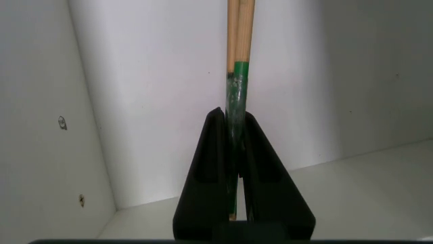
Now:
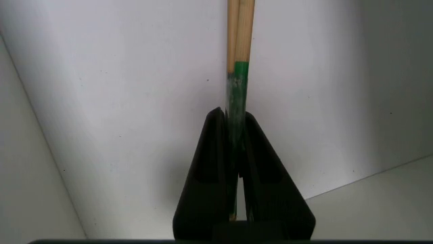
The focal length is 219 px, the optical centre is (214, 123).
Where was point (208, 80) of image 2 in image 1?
[210, 74]
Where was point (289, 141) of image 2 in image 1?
[269, 126]
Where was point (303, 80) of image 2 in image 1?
[281, 80]
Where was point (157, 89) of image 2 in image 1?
[174, 78]
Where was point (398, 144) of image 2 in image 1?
[357, 137]
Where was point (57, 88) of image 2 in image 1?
[104, 71]
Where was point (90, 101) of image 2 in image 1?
[126, 82]
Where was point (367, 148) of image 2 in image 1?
[331, 137]
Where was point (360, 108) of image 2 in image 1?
[326, 106]
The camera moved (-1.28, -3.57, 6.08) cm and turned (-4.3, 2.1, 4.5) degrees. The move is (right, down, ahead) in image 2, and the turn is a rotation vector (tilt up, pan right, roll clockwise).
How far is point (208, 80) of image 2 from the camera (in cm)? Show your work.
Match in image 1: (210, 74)
Lens distortion: small
Without the rotation = (210, 74) rotated by (4.3, -2.1, -4.5) degrees = (197, 57)
Disparity in y = 57 − 80 = -23 px
Pixels from centre = 57 − 123 = -66 px
Depth = (focal length × move down − pixels from centre × move ahead) / disparity = (219 × (-3.57) − (-66) × 6.08) / (-23) = (-781.83 − (-401.28)) / (-23) = -380.55 / (-23) = 16.5 cm
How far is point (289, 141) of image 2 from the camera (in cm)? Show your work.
Match in image 1: (269, 126)
Lens distortion: small
Without the rotation = (269, 126) rotated by (4.3, -2.1, -4.5) degrees = (260, 106)
Disparity in y = 106 − 141 = -35 px
Pixels from centre = 106 − 123 = -17 px
Depth = (focal length × move down − pixels from centre × move ahead) / disparity = (219 × (-3.57) − (-17) × 6.08) / (-35) = (-781.83 − (-103.36)) / (-35) = -678.47 / (-35) = 19.4 cm
